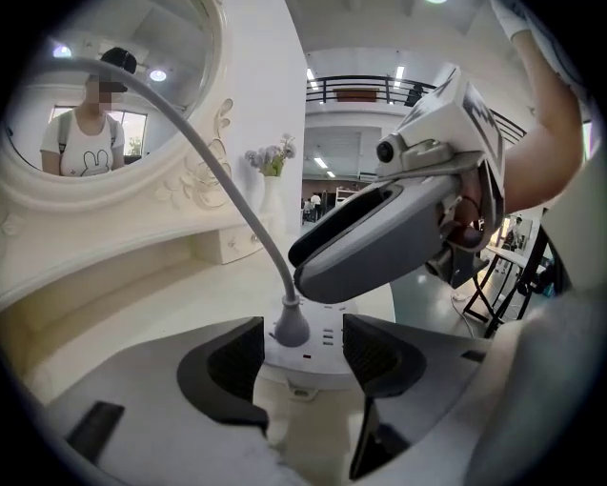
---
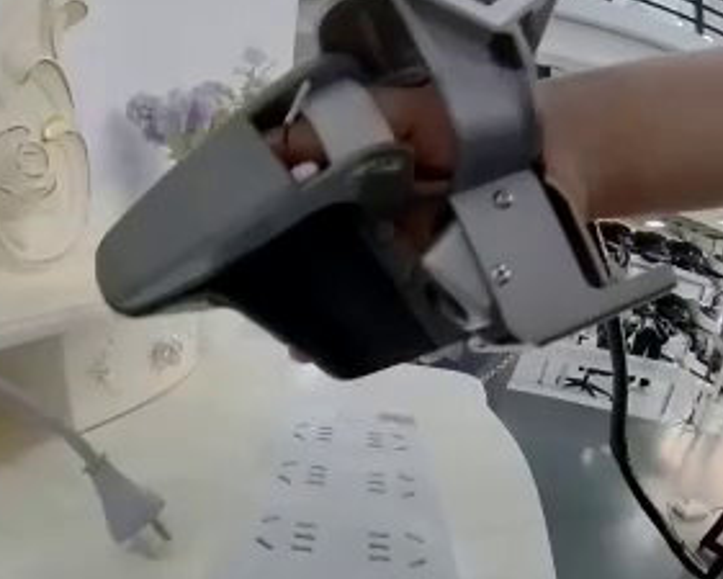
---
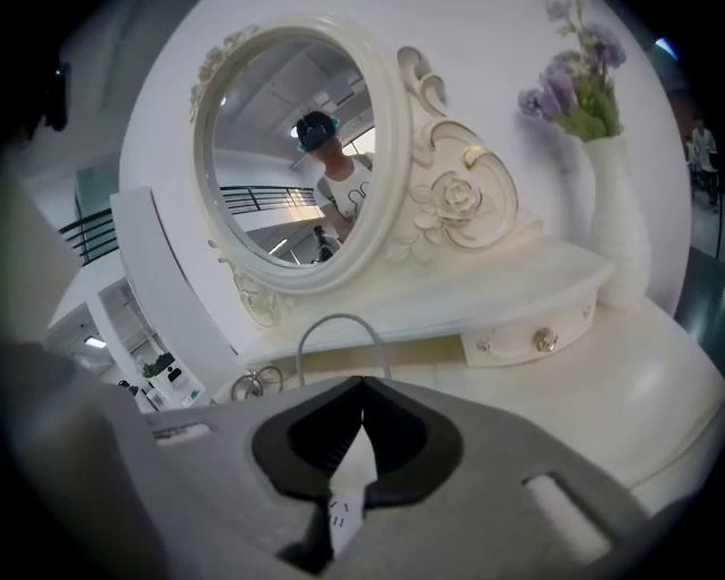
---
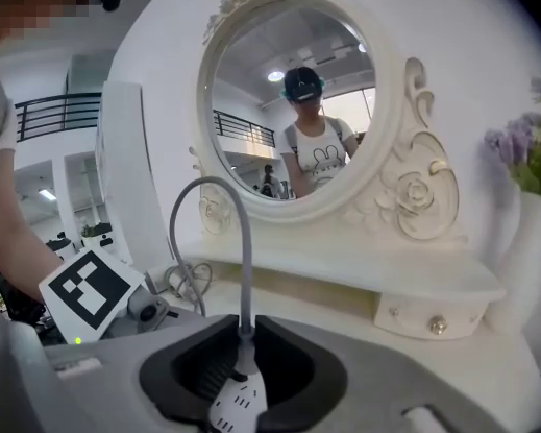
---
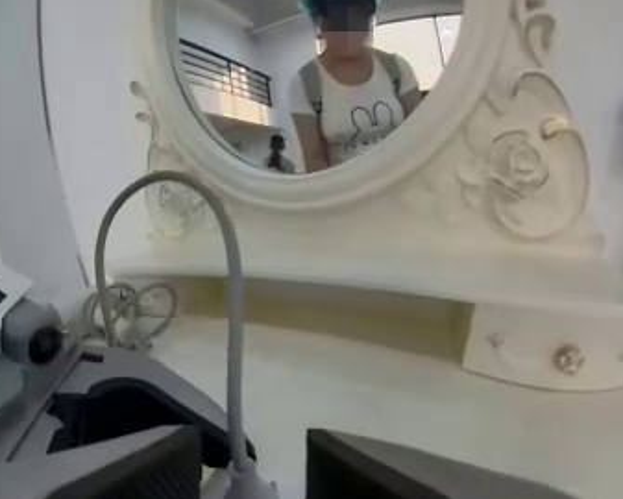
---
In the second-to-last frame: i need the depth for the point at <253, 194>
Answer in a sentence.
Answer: The point at <253, 194> is at a depth of 0.425 m.
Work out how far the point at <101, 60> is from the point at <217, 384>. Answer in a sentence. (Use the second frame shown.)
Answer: The point at <101, 60> and the point at <217, 384> sit about 0.360 m from each other.
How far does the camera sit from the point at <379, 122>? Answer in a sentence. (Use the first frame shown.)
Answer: The point at <379, 122> is at a depth of 2.011 m.
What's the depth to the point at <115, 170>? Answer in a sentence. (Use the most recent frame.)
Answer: The distance from the camera to the point at <115, 170> comes out to 0.532 m.
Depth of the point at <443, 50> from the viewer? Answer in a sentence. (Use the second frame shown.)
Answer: Relative to the camera, the point at <443, 50> sits at a depth of 0.105 m.
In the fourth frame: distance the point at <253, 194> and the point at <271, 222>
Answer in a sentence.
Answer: Taking depth into account, the point at <253, 194> and the point at <271, 222> are 0.097 m apart.
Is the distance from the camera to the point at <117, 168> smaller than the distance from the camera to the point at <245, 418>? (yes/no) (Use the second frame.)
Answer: No.
